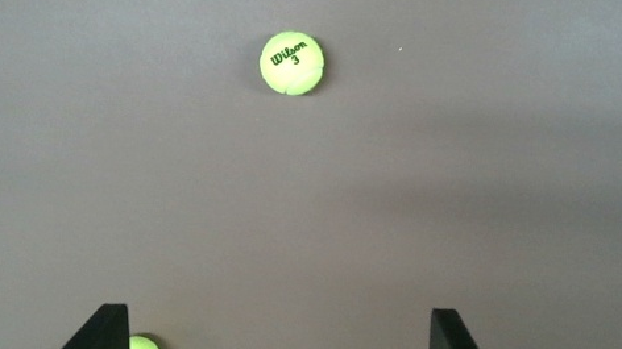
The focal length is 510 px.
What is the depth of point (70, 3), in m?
0.591
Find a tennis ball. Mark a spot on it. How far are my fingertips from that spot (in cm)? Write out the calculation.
Where the fingertips would meet: at (280, 336), depth ~ 16.4 cm
Tennis ball: at (291, 55), depth ~ 52.8 cm
Forward = object depth - fingertip depth = 52.8 - 16.4 = 36.4 cm
Right of the fingertips ~ -1.1 cm
Down from the fingertips ~ -15.3 cm
Distance = sqrt(forward**2 + right**2 + down**2) = sqrt(36.4**2 + (-1.1)**2 + (-15.3)**2) = 39.5 cm
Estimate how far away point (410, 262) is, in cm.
62.2
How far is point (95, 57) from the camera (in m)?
0.600
